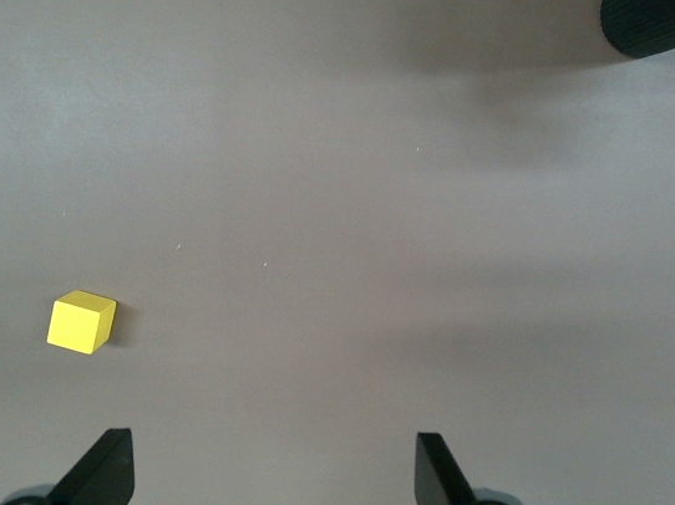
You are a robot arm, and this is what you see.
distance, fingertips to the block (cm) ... 41
